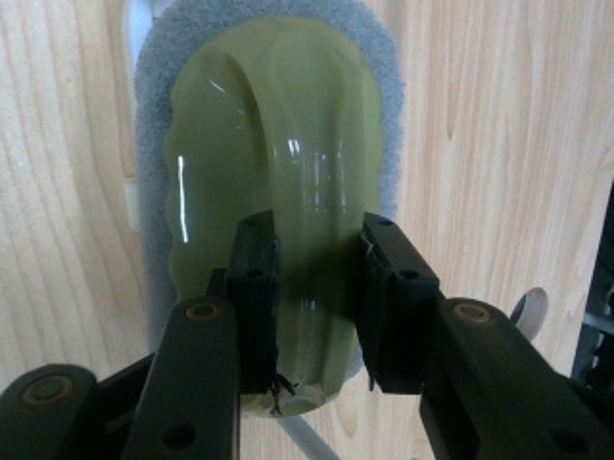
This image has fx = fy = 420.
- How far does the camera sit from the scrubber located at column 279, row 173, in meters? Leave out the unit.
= 0.090
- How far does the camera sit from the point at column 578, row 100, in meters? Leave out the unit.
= 0.285
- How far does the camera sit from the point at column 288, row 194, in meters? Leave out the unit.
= 0.090
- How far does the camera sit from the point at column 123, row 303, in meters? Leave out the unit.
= 0.152
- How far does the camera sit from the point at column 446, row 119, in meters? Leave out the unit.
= 0.221
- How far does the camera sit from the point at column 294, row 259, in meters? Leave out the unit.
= 0.092
